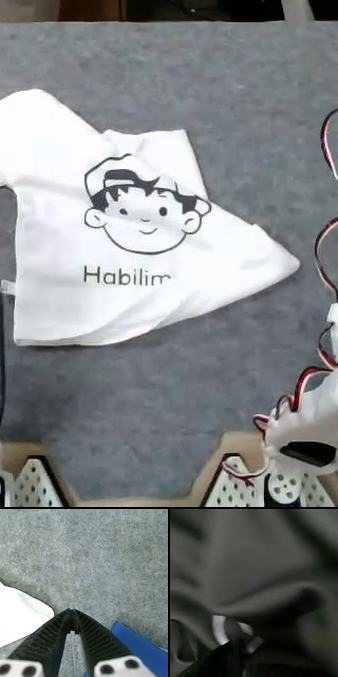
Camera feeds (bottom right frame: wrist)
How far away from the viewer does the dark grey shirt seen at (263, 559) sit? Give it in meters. about 0.128 meters
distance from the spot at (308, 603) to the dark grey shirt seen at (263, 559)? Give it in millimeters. about 32 millimeters
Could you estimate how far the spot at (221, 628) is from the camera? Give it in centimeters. about 14.2 centimeters
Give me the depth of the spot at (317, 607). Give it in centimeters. about 12.9 centimeters
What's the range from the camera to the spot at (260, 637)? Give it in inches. about 5.4 inches
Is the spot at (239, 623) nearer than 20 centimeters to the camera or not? yes
